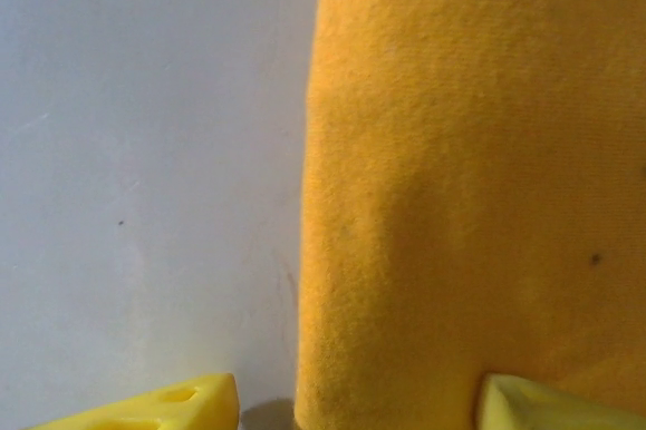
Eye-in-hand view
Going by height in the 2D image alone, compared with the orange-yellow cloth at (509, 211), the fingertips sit lower.
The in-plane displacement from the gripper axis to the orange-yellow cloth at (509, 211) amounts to 29 mm to the right and 38 mm up.
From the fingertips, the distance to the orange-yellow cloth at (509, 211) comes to 50 mm.
